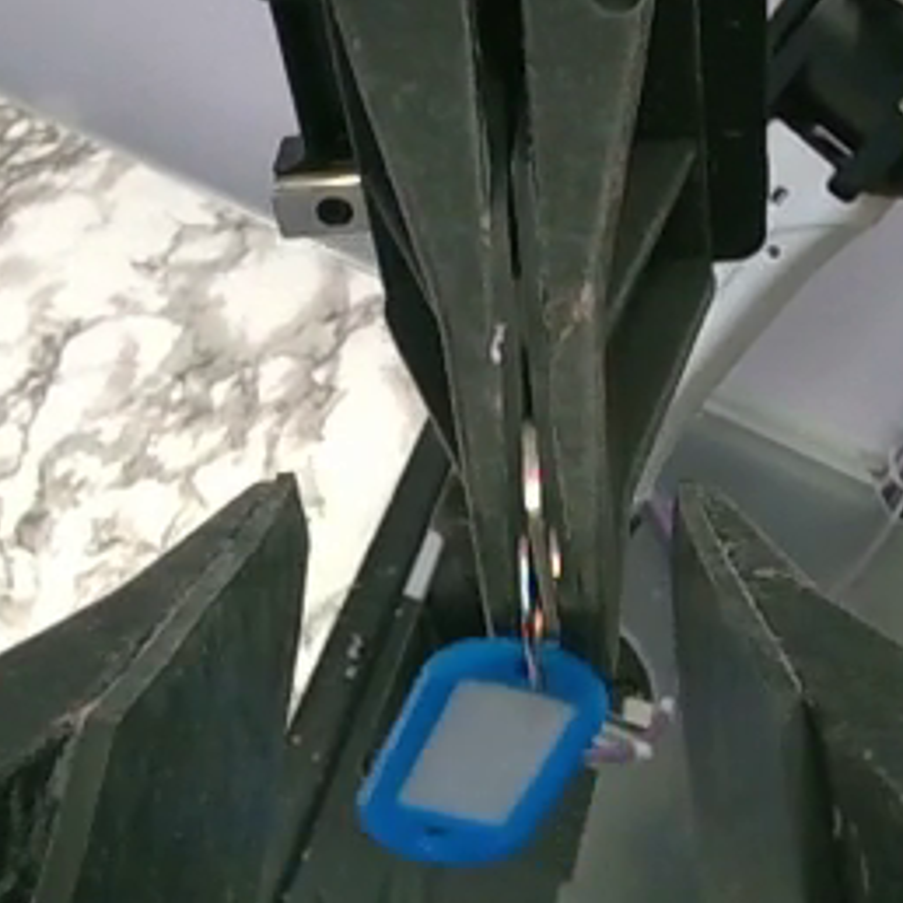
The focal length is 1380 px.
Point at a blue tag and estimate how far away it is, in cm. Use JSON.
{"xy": [477, 764], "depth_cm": 16.0}
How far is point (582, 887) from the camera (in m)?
0.656
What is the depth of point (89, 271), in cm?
81.7
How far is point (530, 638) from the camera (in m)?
0.154
